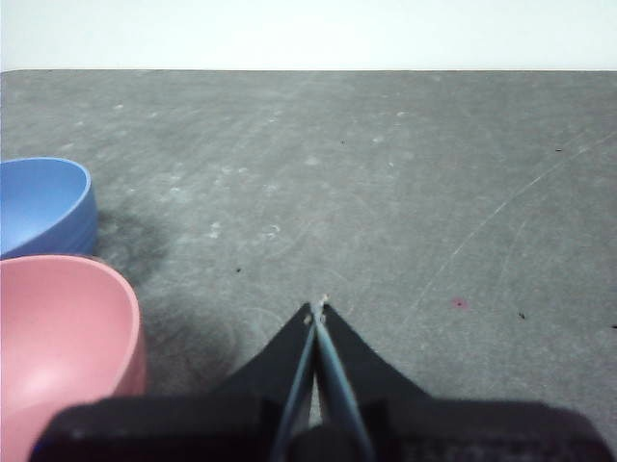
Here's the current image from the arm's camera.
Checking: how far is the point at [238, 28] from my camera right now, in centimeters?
~76.7 cm.
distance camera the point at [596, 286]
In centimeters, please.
~28.9 cm.
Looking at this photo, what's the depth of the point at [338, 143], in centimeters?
~50.5 cm.
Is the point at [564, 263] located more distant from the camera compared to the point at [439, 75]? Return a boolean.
False
